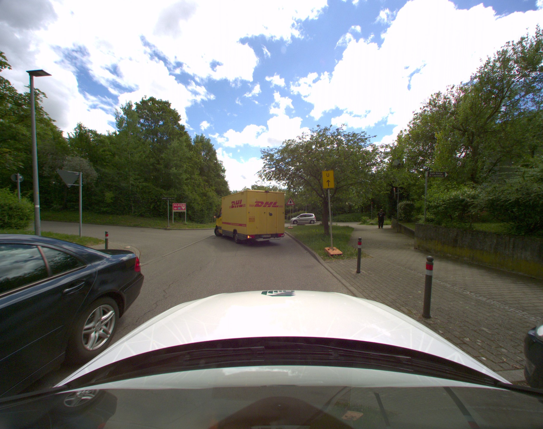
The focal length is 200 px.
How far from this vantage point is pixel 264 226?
9.76m

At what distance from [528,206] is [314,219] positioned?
24.8m

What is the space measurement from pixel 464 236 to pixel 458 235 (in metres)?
0.16

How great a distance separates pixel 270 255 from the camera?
298 inches

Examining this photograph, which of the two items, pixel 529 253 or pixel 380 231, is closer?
pixel 529 253

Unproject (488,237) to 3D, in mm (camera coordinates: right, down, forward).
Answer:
(5626, 630, 5369)

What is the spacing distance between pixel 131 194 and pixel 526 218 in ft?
80.5

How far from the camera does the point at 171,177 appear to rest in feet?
64.4

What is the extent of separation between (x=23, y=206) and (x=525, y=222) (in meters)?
18.6

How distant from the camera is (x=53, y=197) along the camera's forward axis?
18.8 meters

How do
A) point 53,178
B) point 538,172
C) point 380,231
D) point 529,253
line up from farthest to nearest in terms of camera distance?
point 53,178 → point 380,231 → point 538,172 → point 529,253

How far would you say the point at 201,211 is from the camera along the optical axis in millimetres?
22663

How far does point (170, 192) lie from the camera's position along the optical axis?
20.3 m

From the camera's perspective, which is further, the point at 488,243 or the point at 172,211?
the point at 172,211

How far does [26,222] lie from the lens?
9.88m

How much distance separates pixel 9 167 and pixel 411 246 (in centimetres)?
1707

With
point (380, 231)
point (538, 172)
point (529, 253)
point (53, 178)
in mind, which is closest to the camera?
point (529, 253)

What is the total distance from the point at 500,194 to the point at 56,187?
29.4 metres

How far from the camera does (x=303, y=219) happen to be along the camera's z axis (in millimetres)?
29320

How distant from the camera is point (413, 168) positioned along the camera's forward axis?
15.2m

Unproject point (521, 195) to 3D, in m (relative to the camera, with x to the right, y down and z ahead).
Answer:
(5.32, -0.37, 4.39)

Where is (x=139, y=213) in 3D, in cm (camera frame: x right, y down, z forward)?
(-1312, 6, 1957)

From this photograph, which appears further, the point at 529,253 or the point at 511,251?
the point at 511,251
